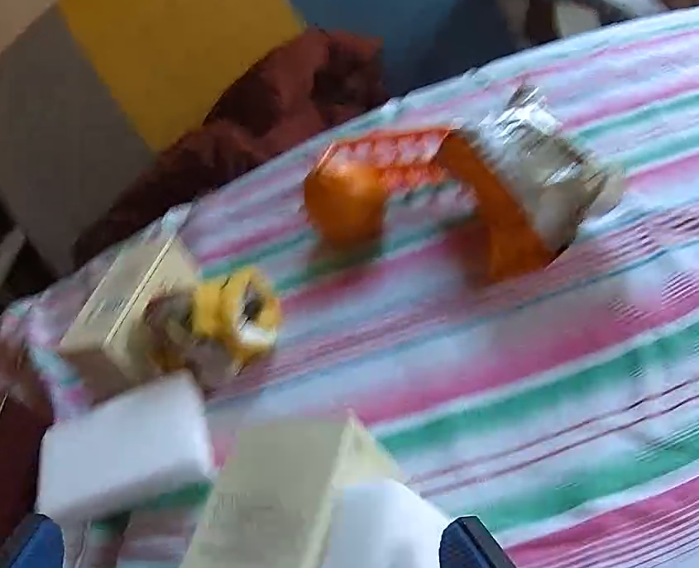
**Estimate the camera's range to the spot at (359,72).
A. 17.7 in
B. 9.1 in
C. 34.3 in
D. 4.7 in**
C

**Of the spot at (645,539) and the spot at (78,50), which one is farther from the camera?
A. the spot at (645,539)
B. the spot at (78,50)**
B

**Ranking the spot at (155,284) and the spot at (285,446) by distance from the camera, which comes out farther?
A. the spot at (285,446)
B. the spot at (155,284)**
B

